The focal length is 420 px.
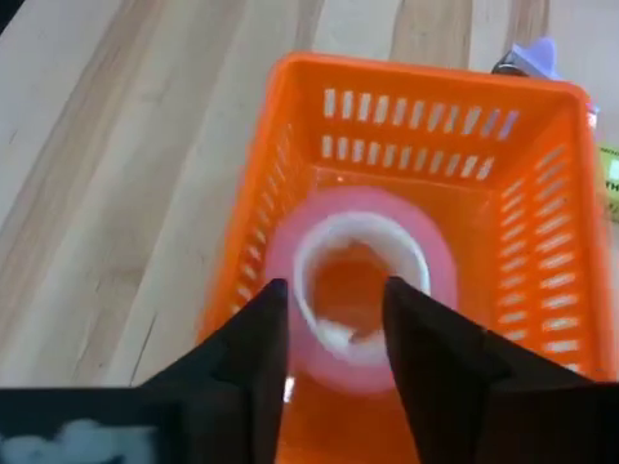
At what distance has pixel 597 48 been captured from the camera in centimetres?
22.9

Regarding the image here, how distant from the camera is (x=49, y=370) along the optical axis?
0.168 m

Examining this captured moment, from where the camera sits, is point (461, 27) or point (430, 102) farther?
point (461, 27)

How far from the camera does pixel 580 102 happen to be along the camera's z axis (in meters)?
0.141

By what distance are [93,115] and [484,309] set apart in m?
0.214

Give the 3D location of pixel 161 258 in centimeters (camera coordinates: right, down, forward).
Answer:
(-6.6, 1.2, 18.6)

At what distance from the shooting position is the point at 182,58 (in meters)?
0.235

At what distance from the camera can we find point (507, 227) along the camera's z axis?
17.7 cm

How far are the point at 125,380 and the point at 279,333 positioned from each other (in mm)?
112

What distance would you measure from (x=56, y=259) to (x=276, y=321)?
0.151 m

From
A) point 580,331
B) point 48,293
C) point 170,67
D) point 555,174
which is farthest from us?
point 170,67

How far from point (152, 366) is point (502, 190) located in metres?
0.165

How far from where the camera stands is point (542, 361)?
0.221 ft

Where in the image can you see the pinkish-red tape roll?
[360, 303]

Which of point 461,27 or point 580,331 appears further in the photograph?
point 461,27

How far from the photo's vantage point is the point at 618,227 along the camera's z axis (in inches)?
7.34

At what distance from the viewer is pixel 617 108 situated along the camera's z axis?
0.213m

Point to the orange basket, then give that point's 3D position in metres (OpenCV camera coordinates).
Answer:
[546, 221], at (0.085, -0.004, 0.151)

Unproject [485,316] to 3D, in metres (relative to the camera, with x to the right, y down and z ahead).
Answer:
(0.071, 0.034, 0.170)
